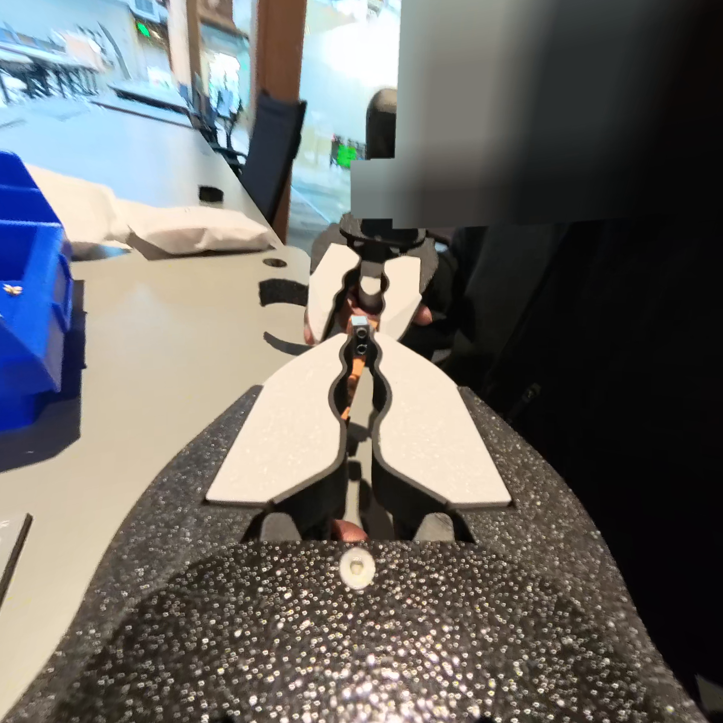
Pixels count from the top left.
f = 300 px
Query: Need to know the nearer one: point x=247, y=255 or point x=122, y=329.
1: point x=247, y=255
2: point x=122, y=329
Result: 2
Query: Need to know the nearer one: point x=356, y=356 or point x=69, y=67.
1: point x=69, y=67
2: point x=356, y=356
Result: 2
Query: Need to know the nearer one: point x=325, y=422 or point x=382, y=122.
1: point x=382, y=122
2: point x=325, y=422
Result: 2
Query: Give the 3D distance separating point x=592, y=329 and point x=69, y=67.
1: 1917.4 cm
2: 686.6 cm
3: 410.9 cm
4: 1147.4 cm
Result: 2
Query: Could you estimate how far point x=592, y=329 is from the camera?
1: 5.5 cm
2: 20.3 cm
3: 10.6 cm
Result: 2
Query: Compute the norm of the vector from point x=122, y=329 to point x=382, y=122.
1: 54.4 cm
2: 25.7 cm
3: 5.7 cm
4: 12.1 cm
Result: 2
Query: How distant is point x=247, y=255 from point x=356, y=356?
1: 37.9 cm
2: 85.3 cm
3: 25.2 cm
4: 56.8 cm
Result: 1
